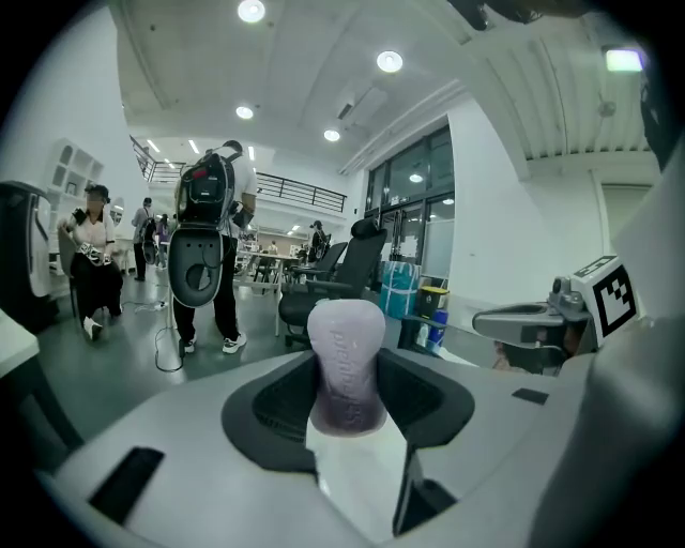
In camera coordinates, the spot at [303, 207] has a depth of 5.0 m.
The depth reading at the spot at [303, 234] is 6.2 m.
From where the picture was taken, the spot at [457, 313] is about 2.2 m away.
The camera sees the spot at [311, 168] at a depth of 5.1 m.
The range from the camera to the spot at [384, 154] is 4.1 m.
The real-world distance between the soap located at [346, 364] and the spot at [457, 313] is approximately 2.8 m.
